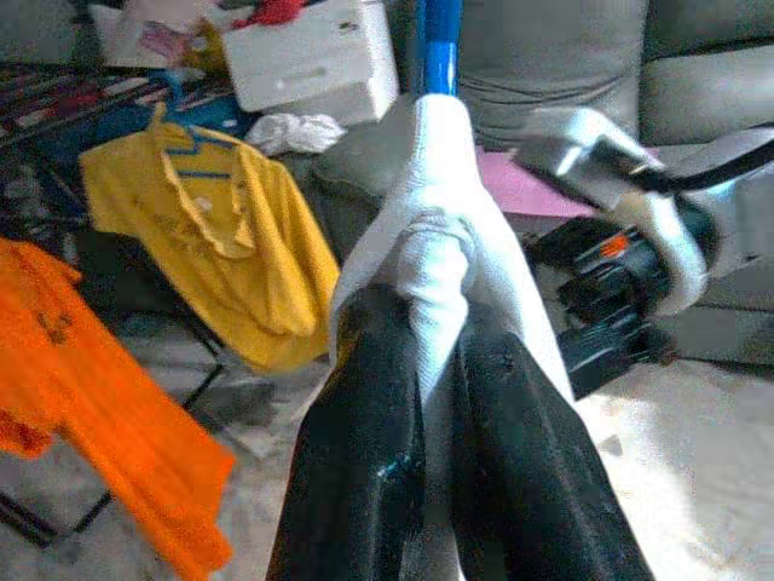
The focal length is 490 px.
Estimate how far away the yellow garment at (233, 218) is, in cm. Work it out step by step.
True size ≈ 31.4 cm
Edge pixels: (174, 285), (281, 165)
Apparent size = sqrt((281 - 174)^2 + (285 - 165)^2) = 161 px
Depth = focal length * true size / apparent size = 490 * 31.4 / 161 = 95.6 cm
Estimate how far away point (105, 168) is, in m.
0.854
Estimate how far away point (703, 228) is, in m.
0.210
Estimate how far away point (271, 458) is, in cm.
111.8
